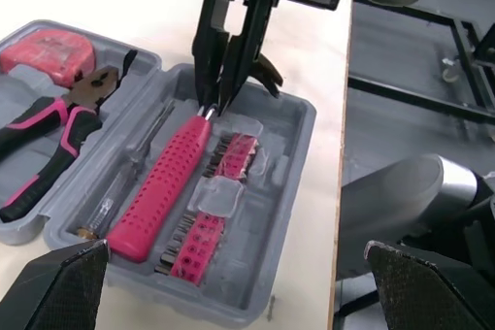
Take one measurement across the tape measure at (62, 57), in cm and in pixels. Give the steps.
Physical span ≈ 6.4 cm
Edge pixels: (10, 45), (95, 65)
Span in pixels = sqrt((95 - 10)^2 + (65 - 45)^2) = 87 px
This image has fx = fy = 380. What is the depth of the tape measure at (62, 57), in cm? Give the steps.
Depth = focal length * physical span / span in pixels = 380 * 6.4 / 87 = 28.0 cm
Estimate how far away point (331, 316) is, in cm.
20.5
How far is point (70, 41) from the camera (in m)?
0.299
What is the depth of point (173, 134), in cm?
26.2
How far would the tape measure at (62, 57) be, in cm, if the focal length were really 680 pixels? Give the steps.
Depth = focal length * physical span / span in pixels = 680 * 6.4 / 87 = 50.0 cm
